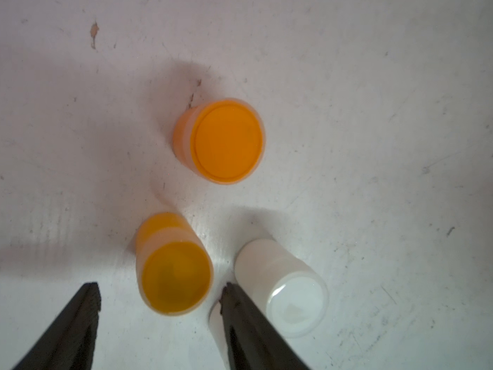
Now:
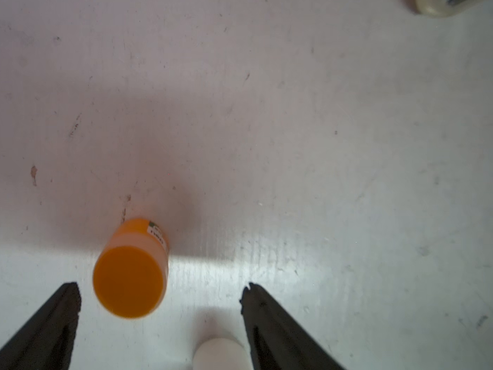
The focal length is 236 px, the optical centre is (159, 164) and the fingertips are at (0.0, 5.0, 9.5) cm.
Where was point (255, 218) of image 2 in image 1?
[311, 124]
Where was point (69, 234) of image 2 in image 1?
[127, 114]
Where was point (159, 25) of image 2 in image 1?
out of view
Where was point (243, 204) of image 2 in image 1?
[304, 108]
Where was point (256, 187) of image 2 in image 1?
[317, 93]
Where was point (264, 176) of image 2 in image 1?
[326, 84]
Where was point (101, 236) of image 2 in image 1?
[164, 121]
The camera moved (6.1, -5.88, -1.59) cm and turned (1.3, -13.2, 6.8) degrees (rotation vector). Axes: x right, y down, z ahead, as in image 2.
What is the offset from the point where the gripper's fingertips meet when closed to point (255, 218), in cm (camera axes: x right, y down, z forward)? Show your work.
In image 1: (311, 124)
Lens distortion: small
Corrected for the turn = (311, 124) rotated by (-1.3, 13.2, -6.8) degrees = (395, 97)
Parallax in x = 395 - 255 = 140 px
Pixels from centre = 395 - 159 = 236 px
Depth = (focal length * move right - pixels from centre * move ahead) / parallax = (236 * 6.1 - 236 * (-1.59)) / 140 = (1439.6 - (-375.24)) / 140 = 1814.84 / 140 = 13.0 cm
Right of the camera ≈ 5.3 cm
Down from the camera ≈ 2.8 cm
Offset = (right, down, depth) - fingertips = (5.3, 2.8, 13.0) - (0.0, 5.0, 9.5) = (5.3, -2.2, 3.5) cm
Would the fingertips close on that exact spot? no
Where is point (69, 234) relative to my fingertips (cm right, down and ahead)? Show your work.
In image 1: (127, 114)
Lens distortion: small
Corrected for the turn = (127, 114) rotated by (-1.3, 13.2, -6.8) degrees = (176, 121)
Parallax in y = 121 - 234 = -113 px
Pixels from centre = 121 - 164 = -43 px
Depth = (focal length * move down - pixels from centre * move ahead) / parallax = (236 * (-5.88) - (-43) * (-1.59)) / (-113) = (-1387.68 - 68.37) / (-113) = -1456.05 / (-113) = 12.9 cm
Right of the camera ≈ -4.9 cm
Down from the camera ≈ 3.6 cm
Offset = (right, down, depth) - fingertips = (-4.9, 3.6, 12.9) - (0.0, 5.0, 9.5) = (-4.9, -1.4, 3.4) cm
Would the fingertips close on that exact spot? no
